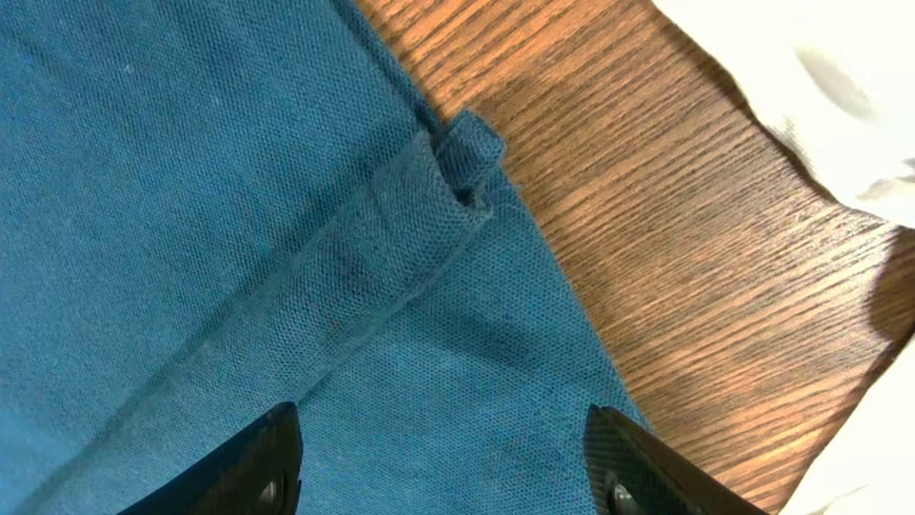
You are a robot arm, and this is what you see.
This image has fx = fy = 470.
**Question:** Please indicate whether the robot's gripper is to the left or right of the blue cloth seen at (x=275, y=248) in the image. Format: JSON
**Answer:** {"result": "right"}

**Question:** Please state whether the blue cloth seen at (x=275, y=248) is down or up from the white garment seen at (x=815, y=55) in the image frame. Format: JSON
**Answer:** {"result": "down"}

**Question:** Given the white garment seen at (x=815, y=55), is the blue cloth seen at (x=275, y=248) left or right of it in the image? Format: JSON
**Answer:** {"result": "left"}

